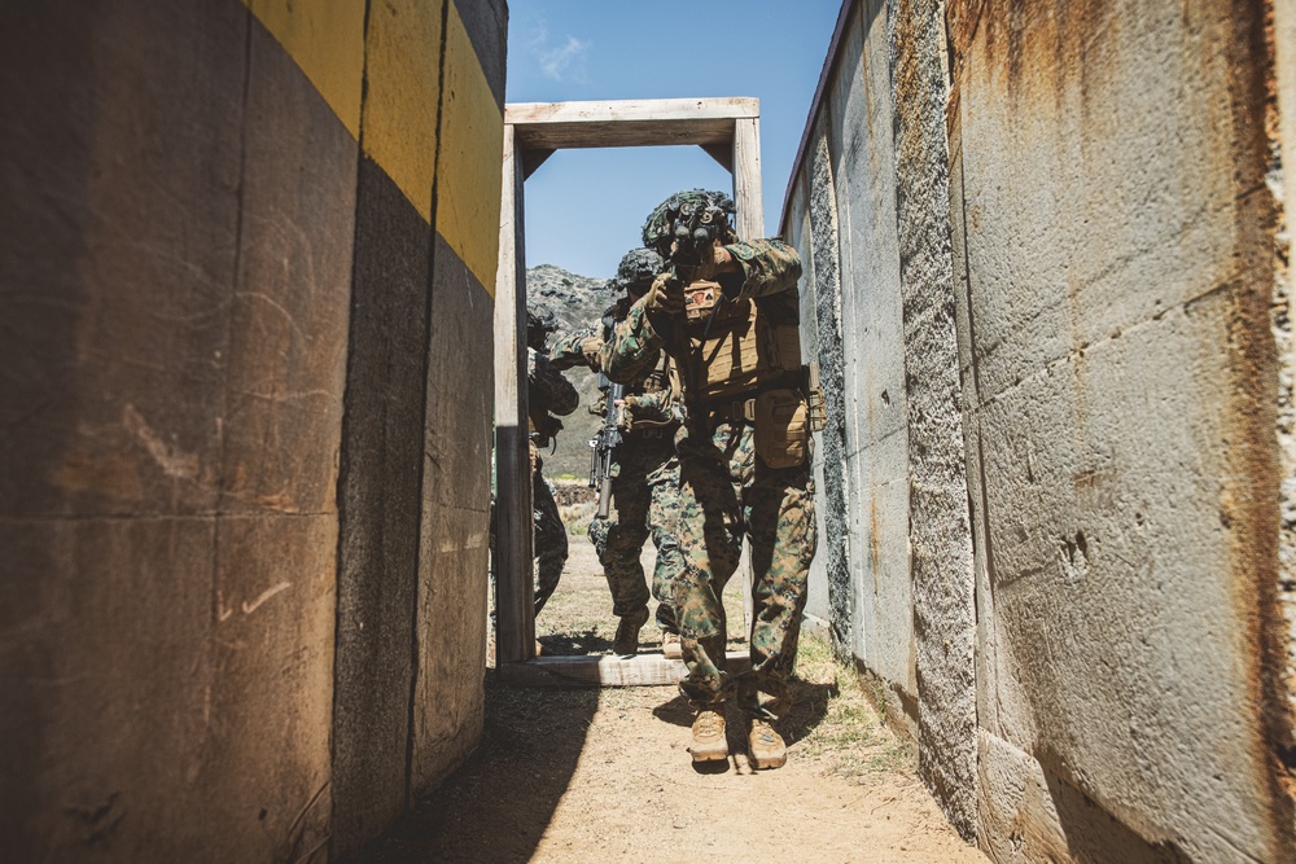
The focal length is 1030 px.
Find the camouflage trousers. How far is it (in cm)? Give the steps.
Position in the image: (714, 558)
Endpoints: (738, 421), (751, 714)
Span in the image = sqrt((751 - 738)^2 + (714 - 421)^2) = 293 px
Physical span: about 84.1 cm
Distance from the camera = focal length * physical span / span in the image = 1030 * 84.1 / 293 = 295.6 cm
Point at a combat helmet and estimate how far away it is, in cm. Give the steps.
Position in the image: (688, 223)
Endpoints: (644, 241), (732, 206)
Span in the image = sqrt((732 - 644)^2 + (241 - 206)^2) = 95 px
Physical span: about 25.8 cm
Distance from the camera = focal length * physical span / span in the image = 1030 * 25.8 / 95 = 279.7 cm
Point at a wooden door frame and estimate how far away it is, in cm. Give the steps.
Position in the image: (513, 460)
Endpoints: (519, 683), (627, 102)
Span in the image = sqrt((627 - 519)^2 + (683 - 102)^2) = 591 px
Physical span: about 214.2 cm
Distance from the camera = focal length * physical span / span in the image = 1030 * 214.2 / 591 = 373.3 cm
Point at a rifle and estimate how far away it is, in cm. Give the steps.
Position in the image: (605, 444)
Endpoints: (599, 517), (607, 376)
Span in the image = sqrt((607 - 599)^2 + (517 - 376)^2) = 141 px
Physical span: about 62.2 cm
Distance from the camera = focal length * physical span / span in the image = 1030 * 62.2 / 141 = 454.4 cm
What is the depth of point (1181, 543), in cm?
148.2
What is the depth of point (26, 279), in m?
1.330
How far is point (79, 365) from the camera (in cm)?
139.0
